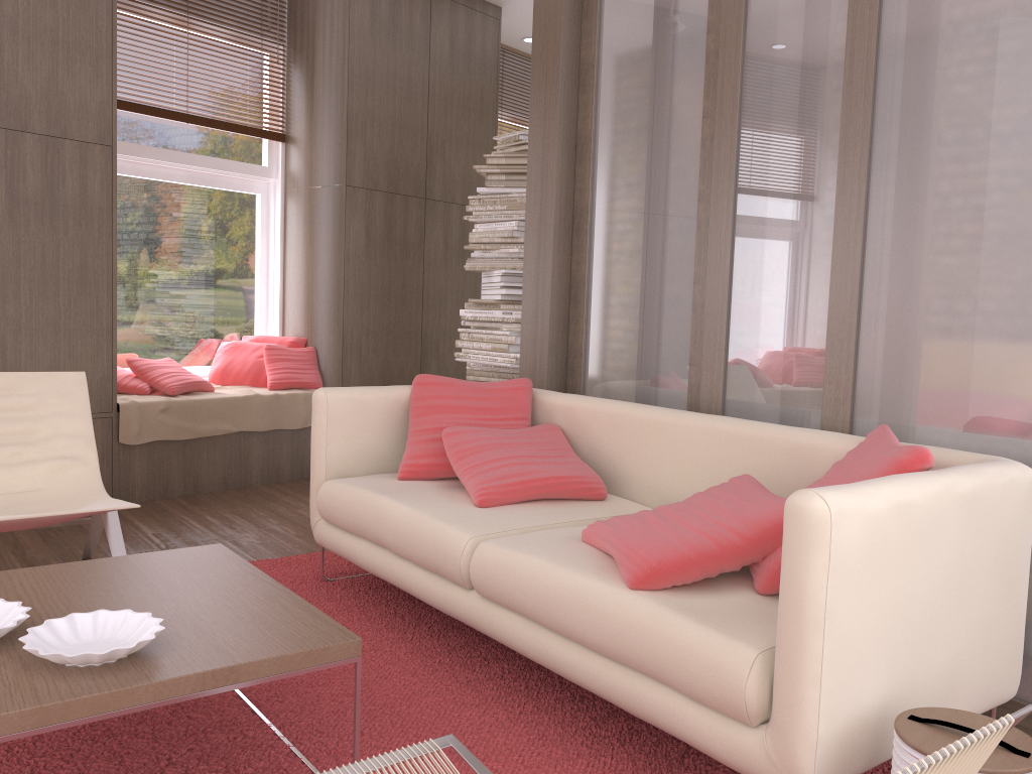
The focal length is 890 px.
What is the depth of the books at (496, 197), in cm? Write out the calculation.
Edge pixels: (467, 198), (525, 196)
Actual size ≈ 33.7 cm
Apparent size = sqrt((525 - 467)^2 + (198 - 196)^2) = 58 px
Depth = focal length * actual size / apparent size = 890 * 33.7 / 58 = 517.1 cm
